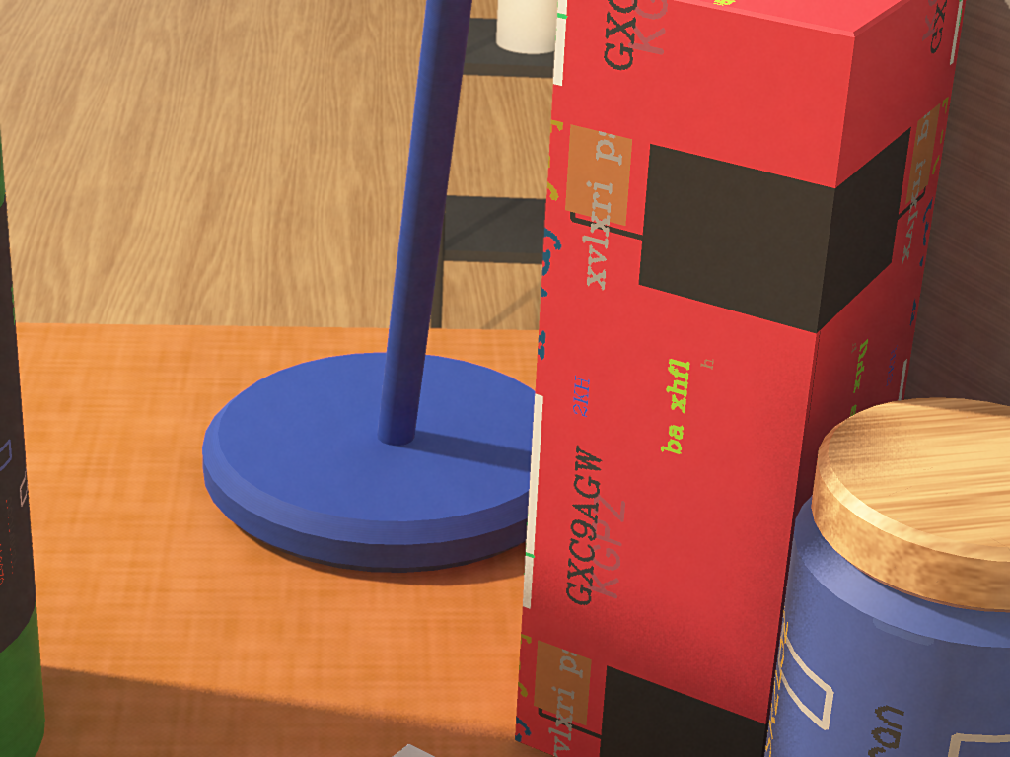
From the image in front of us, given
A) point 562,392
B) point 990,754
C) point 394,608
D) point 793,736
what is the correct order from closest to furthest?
point 990,754 → point 793,736 → point 562,392 → point 394,608

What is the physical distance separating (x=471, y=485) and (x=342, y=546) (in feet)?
0.152

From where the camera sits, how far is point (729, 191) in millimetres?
432

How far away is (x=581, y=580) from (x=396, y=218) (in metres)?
2.536

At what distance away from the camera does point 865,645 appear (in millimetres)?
403

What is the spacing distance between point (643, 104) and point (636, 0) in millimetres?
23

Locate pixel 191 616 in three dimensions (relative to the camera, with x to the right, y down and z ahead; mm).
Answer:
(-90, 68, 574)

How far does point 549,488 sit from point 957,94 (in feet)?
0.446

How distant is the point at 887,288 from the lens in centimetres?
47.4

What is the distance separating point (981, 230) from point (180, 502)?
0.893 ft

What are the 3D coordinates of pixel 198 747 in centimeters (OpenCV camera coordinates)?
(-8.0, 9.6, 52.1)

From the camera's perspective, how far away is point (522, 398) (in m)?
0.662

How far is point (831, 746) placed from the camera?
41.9 cm

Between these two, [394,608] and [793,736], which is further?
[394,608]

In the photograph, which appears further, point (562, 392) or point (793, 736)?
point (562, 392)

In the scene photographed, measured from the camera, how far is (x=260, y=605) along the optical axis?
58.0 centimetres

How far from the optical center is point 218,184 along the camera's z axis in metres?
3.094

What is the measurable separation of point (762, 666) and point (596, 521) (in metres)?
0.053

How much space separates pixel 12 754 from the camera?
0.502 meters

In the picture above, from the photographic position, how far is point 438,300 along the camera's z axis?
234.2cm

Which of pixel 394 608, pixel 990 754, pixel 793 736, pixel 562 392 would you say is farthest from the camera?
pixel 394 608

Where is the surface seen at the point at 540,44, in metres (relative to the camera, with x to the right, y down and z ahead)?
(0.039, -0.375, 2.252)

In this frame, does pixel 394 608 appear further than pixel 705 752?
Yes
